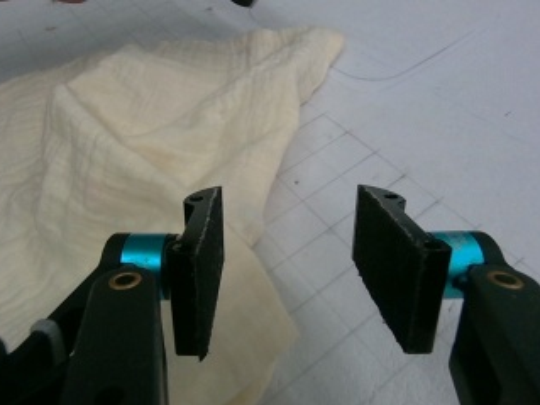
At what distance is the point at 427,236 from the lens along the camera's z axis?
0.077m

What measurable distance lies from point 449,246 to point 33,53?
1.078 feet

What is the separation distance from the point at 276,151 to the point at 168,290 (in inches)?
4.77

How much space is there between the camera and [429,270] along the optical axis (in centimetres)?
7.1

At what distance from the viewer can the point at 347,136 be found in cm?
19.8

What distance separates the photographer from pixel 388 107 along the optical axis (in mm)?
209

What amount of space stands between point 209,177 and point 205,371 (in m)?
0.091

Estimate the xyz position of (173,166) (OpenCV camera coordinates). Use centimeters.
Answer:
(-5.1, -1.9, 19.1)

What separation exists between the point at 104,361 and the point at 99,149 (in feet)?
0.520

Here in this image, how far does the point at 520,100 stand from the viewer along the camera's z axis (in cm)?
20.4

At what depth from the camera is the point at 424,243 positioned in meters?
0.074

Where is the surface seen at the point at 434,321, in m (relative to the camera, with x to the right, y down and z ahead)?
(0.033, 0.024, 0.075)

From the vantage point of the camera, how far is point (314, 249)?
6.29 inches

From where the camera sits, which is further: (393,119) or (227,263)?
(393,119)

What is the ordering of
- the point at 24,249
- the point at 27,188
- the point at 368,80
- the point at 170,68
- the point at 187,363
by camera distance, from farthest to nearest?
the point at 170,68 > the point at 368,80 > the point at 27,188 > the point at 24,249 > the point at 187,363

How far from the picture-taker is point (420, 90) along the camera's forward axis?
216mm

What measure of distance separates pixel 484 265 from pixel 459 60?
19.8cm

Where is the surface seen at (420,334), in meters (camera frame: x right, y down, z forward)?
(0.031, 0.027, 0.076)

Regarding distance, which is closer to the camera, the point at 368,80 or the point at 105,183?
the point at 105,183

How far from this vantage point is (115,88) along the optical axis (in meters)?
0.227

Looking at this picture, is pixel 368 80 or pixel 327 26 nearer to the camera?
pixel 368 80

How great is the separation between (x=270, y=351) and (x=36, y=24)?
33.9 cm

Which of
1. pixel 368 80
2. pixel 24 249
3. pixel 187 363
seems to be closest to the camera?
pixel 187 363
